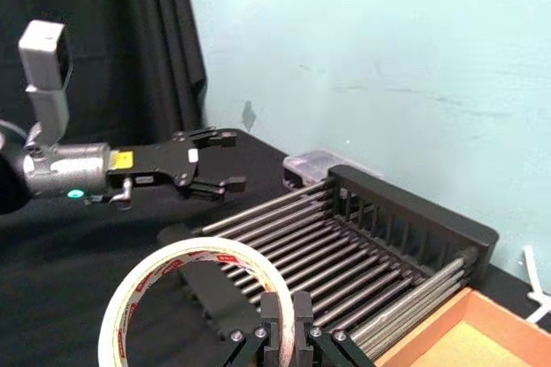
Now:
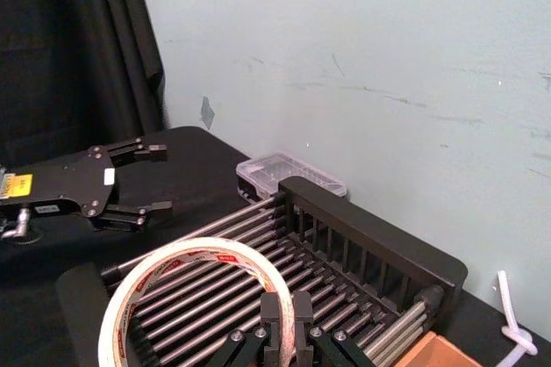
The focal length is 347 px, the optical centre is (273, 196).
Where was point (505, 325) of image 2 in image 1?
[531, 291]
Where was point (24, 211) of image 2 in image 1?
[127, 179]
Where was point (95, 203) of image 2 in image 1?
[184, 175]
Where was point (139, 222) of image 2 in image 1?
[220, 192]
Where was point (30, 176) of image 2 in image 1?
[131, 153]
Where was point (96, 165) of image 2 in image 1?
[181, 146]
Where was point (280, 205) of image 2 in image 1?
[329, 189]
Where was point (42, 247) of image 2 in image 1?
[116, 224]
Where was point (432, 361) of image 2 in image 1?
[466, 313]
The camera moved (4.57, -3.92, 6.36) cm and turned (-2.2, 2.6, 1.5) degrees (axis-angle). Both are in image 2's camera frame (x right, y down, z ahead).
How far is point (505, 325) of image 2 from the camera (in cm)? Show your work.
Same point in image 1: (531, 291)
Lens distortion: small
Without the rotation = (531, 291) rotated by (2.2, -2.6, -1.5) degrees = (507, 268)
Disparity in y = 268 − 325 = -57 px
Pixels from centre = 268 − 196 = 72 px
Depth = (focal length × move down − pixels from centre × move ahead) ÷ disparity = (347 × (-3.92) − 72 × 6.36) ÷ (-57) = (-1360.24 − 457.92) ÷ (-57) = -1818.16 ÷ (-57) = 31.9 cm
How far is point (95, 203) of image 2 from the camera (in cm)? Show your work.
Same point in image 1: (184, 175)
Lens distortion: small
Without the rotation = (184, 175) rotated by (2.2, -2.6, -1.5) degrees = (166, 164)
Disparity in x = 166 − 95 = 71 px
Pixels from centre = 166 − 273 = -107 px
Depth = (focal length × move right − pixels from centre × move ahead) ÷ disparity = (347 × 4.57 − (-107) × 6.36) ÷ 71 = (1585.79 − (-680.52)) ÷ 71 = 2266.31 ÷ 71 = 31.9 cm
